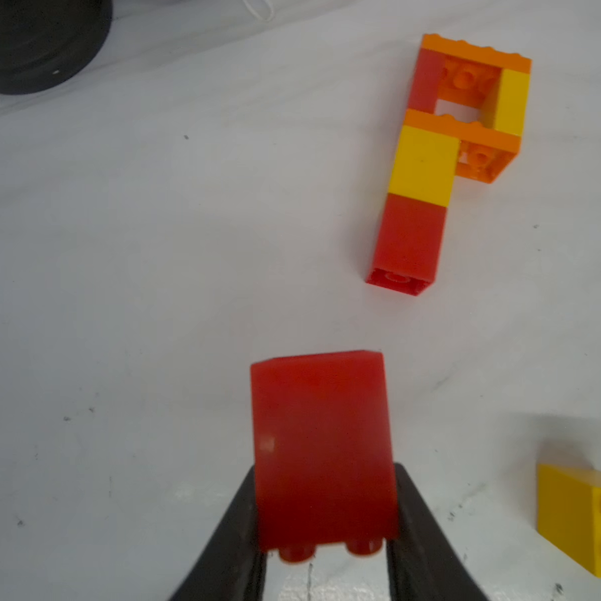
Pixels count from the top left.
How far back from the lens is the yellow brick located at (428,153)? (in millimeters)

About 177 mm.

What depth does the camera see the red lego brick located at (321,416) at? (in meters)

Roughly 0.077 m.

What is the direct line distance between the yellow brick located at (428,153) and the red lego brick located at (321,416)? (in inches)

Best guess: 5.8 in.

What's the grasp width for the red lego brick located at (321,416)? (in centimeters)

Just about 3.1 cm.

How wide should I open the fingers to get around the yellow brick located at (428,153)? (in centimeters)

3.2 cm, roughly.

